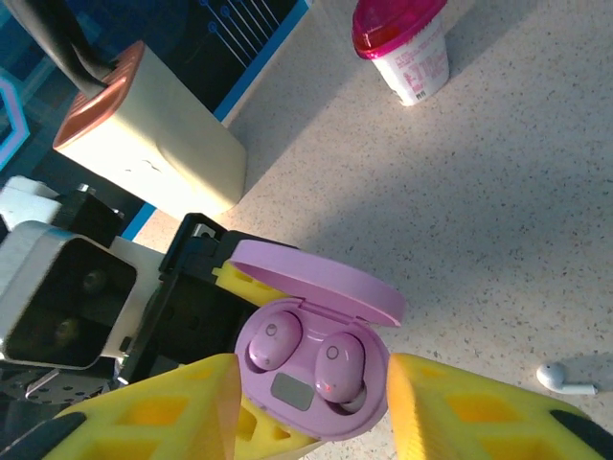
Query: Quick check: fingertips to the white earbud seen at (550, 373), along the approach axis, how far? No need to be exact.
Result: about 11 cm
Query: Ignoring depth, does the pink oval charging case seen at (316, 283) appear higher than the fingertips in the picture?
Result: yes
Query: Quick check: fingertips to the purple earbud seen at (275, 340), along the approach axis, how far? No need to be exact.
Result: about 3 cm
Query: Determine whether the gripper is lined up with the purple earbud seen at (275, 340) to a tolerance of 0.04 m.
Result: yes
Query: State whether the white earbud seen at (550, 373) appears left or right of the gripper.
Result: right
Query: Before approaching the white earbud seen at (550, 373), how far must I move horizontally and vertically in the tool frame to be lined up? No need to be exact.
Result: right: 16 cm, down: 12 cm
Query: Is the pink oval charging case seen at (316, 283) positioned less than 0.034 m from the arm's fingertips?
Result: yes
